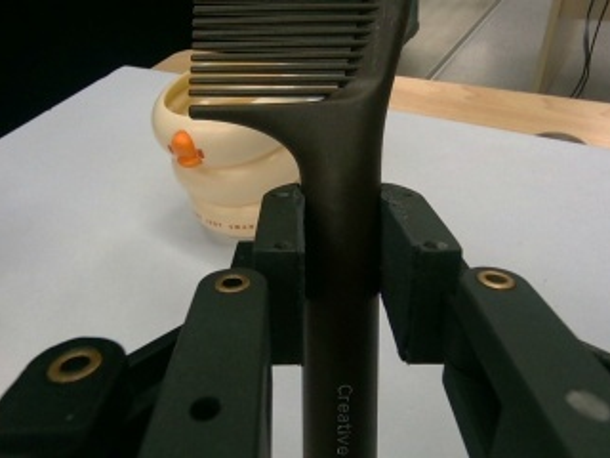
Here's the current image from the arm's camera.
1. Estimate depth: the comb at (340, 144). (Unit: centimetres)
8.2 centimeters
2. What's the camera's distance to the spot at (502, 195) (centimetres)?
29.3 centimeters
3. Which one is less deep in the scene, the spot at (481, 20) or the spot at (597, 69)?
The spot at (597, 69)
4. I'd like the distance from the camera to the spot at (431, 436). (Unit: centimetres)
19.4 centimeters
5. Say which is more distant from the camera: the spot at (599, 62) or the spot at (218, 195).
The spot at (599, 62)
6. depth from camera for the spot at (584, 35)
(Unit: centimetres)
122.6 centimeters
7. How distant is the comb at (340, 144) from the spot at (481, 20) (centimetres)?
253.0 centimeters
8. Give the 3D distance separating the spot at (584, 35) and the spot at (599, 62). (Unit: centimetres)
58.0 centimeters
